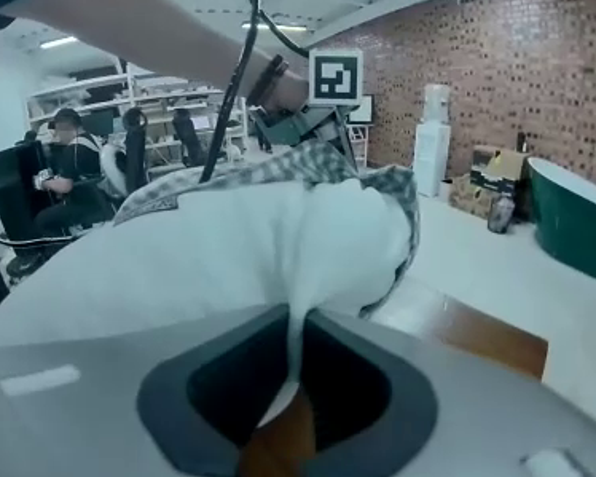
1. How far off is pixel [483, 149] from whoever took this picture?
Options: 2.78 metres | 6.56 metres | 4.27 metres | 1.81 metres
1.81 metres
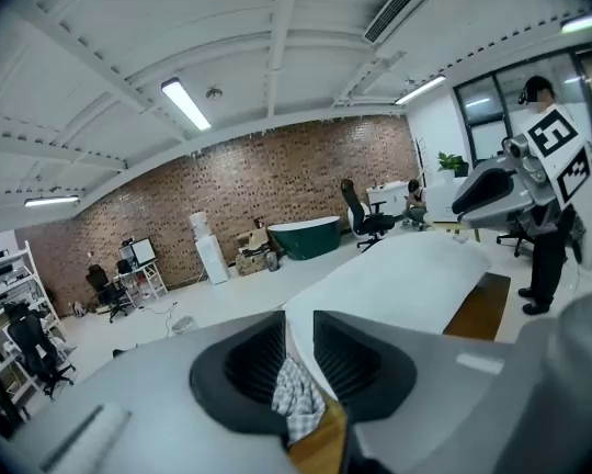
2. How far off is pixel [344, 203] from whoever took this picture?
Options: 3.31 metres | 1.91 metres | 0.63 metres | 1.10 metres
3.31 metres
